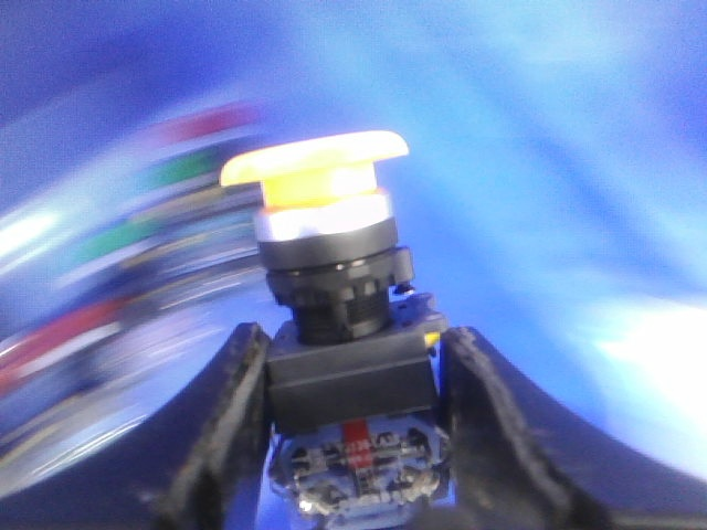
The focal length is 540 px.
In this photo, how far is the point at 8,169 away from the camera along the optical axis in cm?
31.2

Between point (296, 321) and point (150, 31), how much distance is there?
0.26 meters

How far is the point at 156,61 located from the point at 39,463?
0.708ft

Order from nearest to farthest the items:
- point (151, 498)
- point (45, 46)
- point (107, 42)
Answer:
point (151, 498) < point (45, 46) < point (107, 42)

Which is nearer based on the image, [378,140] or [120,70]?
[378,140]

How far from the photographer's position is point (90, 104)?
33.1 cm

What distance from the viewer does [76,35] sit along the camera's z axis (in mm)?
302

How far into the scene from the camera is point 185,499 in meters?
0.06

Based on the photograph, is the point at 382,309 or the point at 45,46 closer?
the point at 382,309

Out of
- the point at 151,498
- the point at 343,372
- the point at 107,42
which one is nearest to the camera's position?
the point at 151,498

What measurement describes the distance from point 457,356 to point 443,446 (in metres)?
0.02

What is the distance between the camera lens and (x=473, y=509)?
92 millimetres

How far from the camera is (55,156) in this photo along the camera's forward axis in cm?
32.0

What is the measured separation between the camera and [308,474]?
9.7 centimetres

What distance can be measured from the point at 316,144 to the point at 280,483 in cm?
6.1

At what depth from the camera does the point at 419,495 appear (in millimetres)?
101

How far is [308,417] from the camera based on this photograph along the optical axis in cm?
9.5

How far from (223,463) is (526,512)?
0.04 metres

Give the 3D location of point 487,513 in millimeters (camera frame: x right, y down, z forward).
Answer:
(21, 43, 86)

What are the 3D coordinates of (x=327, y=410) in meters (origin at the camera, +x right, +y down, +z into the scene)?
(-0.005, 0.030, 0.095)

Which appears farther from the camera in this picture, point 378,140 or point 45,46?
point 45,46

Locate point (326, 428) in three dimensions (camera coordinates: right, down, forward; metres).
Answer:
(-0.005, 0.033, 0.096)

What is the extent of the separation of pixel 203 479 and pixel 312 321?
0.04 m
